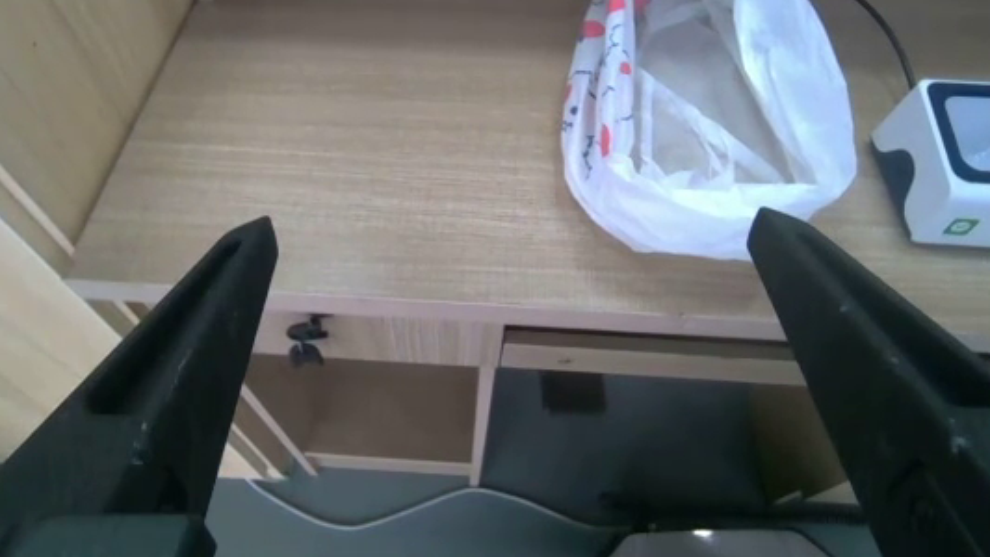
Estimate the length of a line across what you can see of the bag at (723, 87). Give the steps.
True span ≈ 20.6 cm
Edge pixels: (567, 87), (846, 87)
Span in the image = 846 - 567 = 279 px
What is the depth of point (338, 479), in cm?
104.8
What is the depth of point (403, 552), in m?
0.99
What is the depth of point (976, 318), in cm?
42.4
